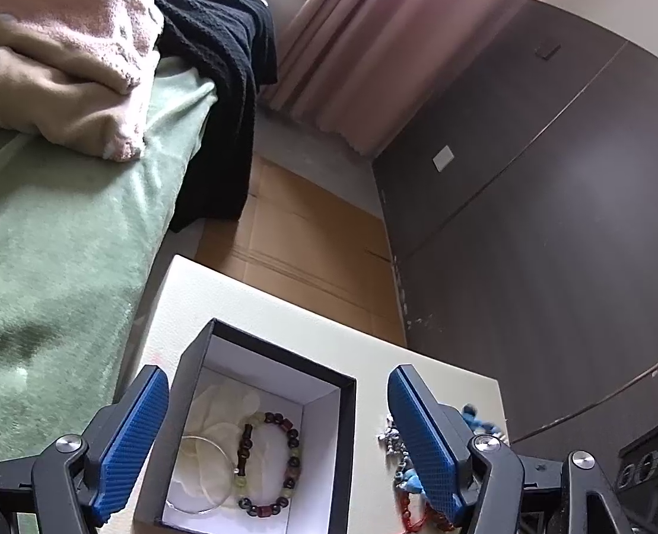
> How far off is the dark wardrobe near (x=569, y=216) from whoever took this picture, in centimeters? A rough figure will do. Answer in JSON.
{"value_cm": 78}
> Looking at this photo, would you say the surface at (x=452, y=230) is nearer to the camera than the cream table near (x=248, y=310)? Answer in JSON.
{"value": false}
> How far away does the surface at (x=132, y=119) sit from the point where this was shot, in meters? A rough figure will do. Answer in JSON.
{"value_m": 0.29}
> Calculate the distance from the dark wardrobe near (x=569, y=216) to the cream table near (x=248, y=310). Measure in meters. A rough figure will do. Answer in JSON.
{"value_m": 0.86}
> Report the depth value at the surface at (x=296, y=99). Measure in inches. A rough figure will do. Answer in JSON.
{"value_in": 56}
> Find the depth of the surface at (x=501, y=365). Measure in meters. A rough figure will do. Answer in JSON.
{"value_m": 0.81}
